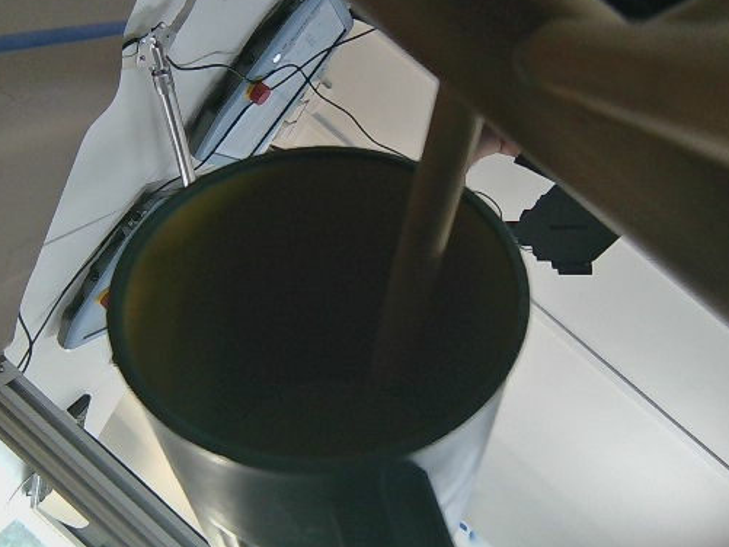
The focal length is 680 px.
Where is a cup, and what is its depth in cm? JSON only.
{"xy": [323, 474], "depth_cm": 10.0}
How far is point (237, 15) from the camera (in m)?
0.784
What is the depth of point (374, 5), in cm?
12.0
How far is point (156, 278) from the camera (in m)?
0.141
